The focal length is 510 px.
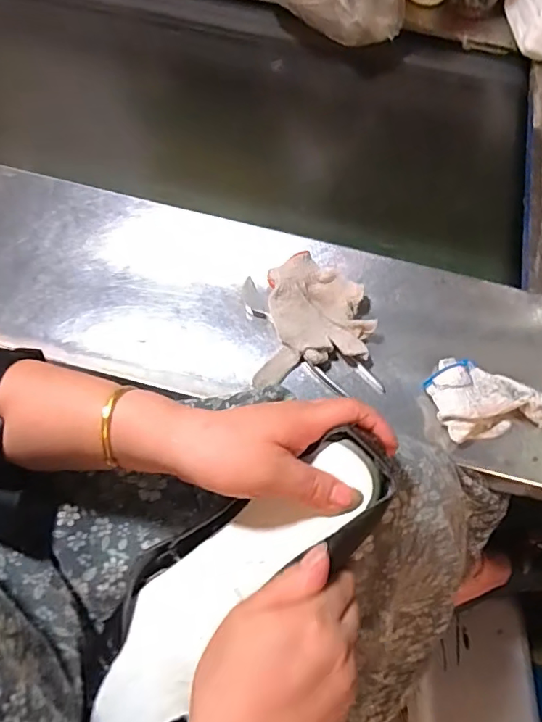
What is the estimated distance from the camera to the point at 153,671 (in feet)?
1.091

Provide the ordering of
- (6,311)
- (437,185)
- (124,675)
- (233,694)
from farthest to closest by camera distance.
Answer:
(437,185)
(6,311)
(124,675)
(233,694)

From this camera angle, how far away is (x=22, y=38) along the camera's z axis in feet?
2.790

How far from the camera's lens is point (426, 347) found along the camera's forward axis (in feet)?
1.810

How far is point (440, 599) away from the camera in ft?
1.578

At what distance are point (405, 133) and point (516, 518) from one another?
0.613m

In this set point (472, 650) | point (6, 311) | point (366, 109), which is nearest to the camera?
point (6, 311)

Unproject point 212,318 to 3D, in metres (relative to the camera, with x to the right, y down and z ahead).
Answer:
(-0.063, -0.049, 0.573)

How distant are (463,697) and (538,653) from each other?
23.7 centimetres

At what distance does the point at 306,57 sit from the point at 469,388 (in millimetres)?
595

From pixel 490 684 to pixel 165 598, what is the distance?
0.864 m

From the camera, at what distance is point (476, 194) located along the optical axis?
68.3cm

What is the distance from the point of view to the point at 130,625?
1.128 feet

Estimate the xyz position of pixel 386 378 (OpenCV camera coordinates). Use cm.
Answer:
(12.8, 1.8, 55.1)

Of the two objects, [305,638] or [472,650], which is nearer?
[305,638]

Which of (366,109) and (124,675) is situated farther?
(366,109)

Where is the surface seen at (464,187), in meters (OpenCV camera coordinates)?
(0.275, -0.247, 0.686)

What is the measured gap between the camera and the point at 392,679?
0.587m

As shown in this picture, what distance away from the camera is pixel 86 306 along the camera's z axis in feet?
1.891

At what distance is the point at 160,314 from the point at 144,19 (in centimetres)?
60.2

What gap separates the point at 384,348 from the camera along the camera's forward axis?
0.559 m

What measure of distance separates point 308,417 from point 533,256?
0.458m

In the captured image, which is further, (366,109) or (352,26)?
(366,109)
